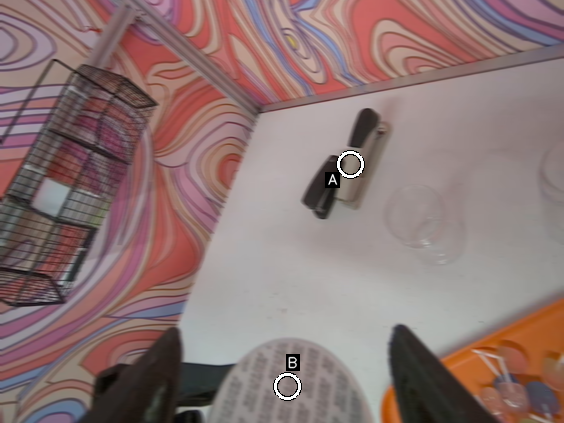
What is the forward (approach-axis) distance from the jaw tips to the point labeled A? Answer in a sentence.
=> Projected onto the approach axis, the distance from the fingertips to the point labeled A comes to 35.5 cm.
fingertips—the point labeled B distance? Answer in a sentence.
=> The point labeled B is located 1.2 cm from the end effector's fingertips.
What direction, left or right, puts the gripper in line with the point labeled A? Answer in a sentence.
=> To bring the tool in line with the point labeled A, nudge it right.
